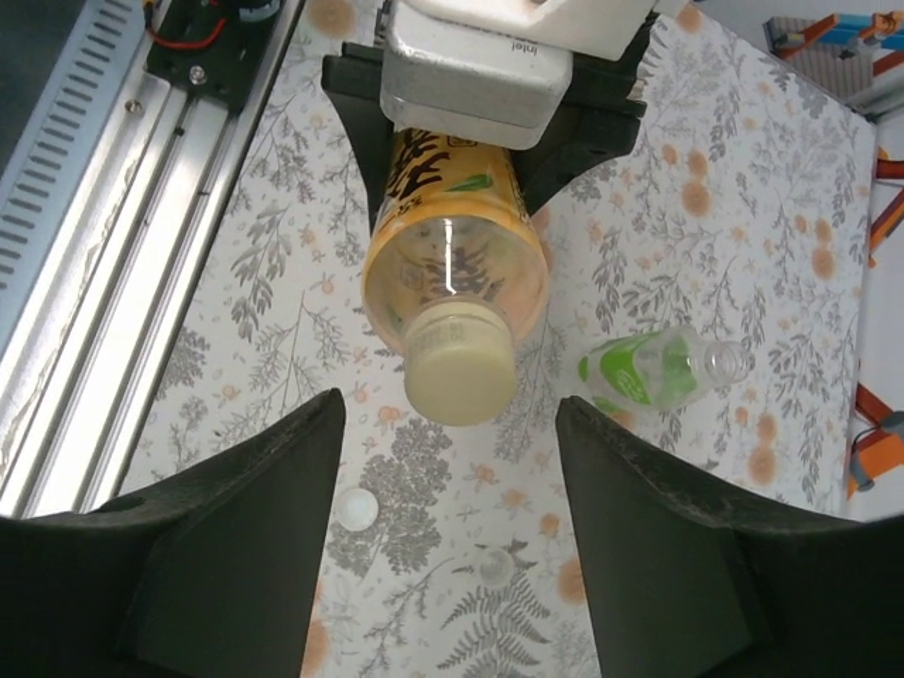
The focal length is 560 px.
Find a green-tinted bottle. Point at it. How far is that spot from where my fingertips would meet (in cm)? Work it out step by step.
Where the fingertips would meet: pixel (448, 408), depth: about 14.9 cm
Green-tinted bottle: pixel (643, 370), depth: about 41.5 cm
Ahead = object depth - fingertip depth = 41.5 - 14.9 = 26.6 cm
Right of the fingertips: about 14.3 cm
Down from the fingertips: about 0.6 cm
Distance = sqrt(ahead^2 + right^2 + down^2) = sqrt(26.6^2 + 14.3^2 + 0.6^2) = 30.2 cm
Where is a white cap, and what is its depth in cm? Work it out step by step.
Location: (358, 510)
Edges: (357, 488), (357, 531)
Size in the image = 531 - 488 = 43 px
Actual size: about 3.3 cm
Distance from the camera = focal length * actual size / size in the image = 560 * 3.3 / 43 = 43.0 cm
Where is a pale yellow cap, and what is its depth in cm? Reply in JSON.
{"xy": [459, 370], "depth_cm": 15.0}
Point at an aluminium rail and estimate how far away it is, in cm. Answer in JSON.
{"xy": [127, 212], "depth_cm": 39.0}
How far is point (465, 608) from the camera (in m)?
0.45
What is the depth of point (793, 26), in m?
0.70
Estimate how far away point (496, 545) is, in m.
0.46
